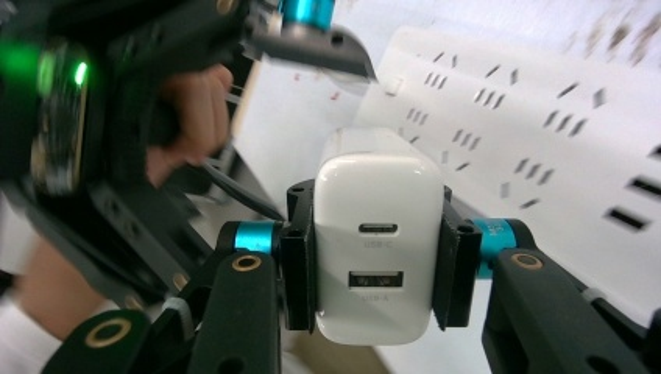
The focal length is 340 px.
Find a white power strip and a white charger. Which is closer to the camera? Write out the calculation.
White power strip: at (533, 122), depth ≈ 16.4 cm
White charger: at (378, 183), depth ≈ 8.1 cm
Depths: 8.1 < 16.4
Answer: white charger
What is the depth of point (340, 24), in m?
0.368
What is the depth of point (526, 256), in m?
0.073
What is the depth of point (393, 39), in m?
0.252
